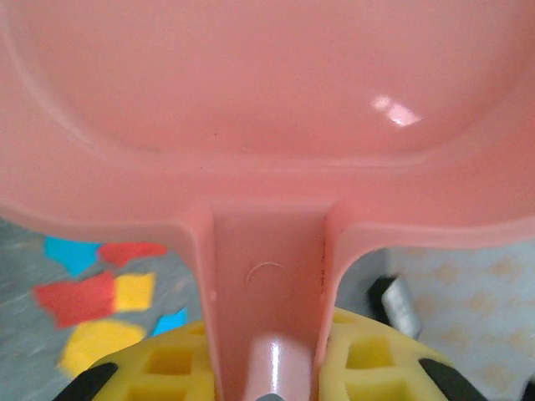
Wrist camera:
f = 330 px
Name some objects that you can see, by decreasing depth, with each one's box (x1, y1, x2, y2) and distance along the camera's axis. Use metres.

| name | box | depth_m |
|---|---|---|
| black and silver object | [368, 276, 422, 339] | 0.700 |
| blue paper piece | [150, 307, 187, 337] | 0.401 |
| yellow paper piece | [115, 272, 155, 312] | 0.382 |
| red paper piece | [98, 242, 167, 267] | 0.381 |
| blue paper piece | [43, 236, 100, 277] | 0.351 |
| yellow paper piece | [59, 320, 145, 378] | 0.342 |
| red paper piece | [33, 272, 115, 328] | 0.338 |

